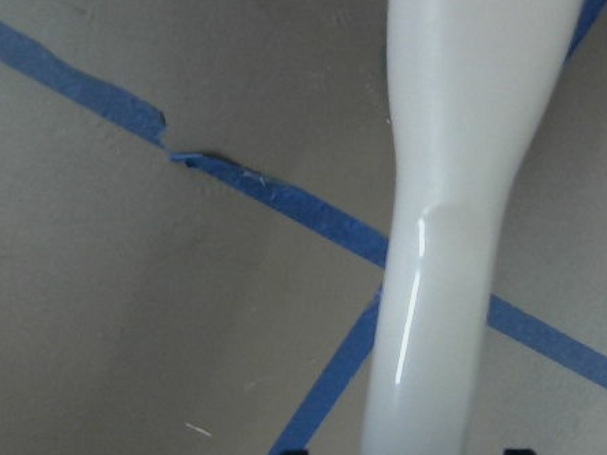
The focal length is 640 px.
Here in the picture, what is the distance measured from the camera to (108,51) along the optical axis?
0.182m

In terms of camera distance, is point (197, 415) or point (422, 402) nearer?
point (422, 402)

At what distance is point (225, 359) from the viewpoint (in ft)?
0.696

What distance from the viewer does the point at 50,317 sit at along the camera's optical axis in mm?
211

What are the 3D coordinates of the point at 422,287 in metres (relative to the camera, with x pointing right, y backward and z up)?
(0.022, -0.116, -0.011)

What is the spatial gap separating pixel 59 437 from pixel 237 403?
0.212 ft

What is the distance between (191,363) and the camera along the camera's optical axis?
0.213 m

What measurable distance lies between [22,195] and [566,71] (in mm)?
162

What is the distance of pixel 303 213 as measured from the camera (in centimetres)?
19.3

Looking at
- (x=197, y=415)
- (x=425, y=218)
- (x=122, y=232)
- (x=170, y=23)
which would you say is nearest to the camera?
(x=425, y=218)

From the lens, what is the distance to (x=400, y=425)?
0.388 feet

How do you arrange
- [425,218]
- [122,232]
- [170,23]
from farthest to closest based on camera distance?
[122,232], [170,23], [425,218]

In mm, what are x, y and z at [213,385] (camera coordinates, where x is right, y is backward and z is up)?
(-30, -216, -53)

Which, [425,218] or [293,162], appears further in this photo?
[293,162]

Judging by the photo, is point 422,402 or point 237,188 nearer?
point 422,402

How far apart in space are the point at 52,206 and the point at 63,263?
0.061 feet

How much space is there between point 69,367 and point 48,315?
0.020 meters

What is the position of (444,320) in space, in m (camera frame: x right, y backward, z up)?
(0.026, -0.117, -0.017)

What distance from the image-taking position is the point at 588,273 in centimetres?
19.3

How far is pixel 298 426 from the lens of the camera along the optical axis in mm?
219

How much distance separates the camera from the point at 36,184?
0.196 m

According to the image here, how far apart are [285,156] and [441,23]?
0.077 meters

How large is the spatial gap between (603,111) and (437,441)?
0.111 m
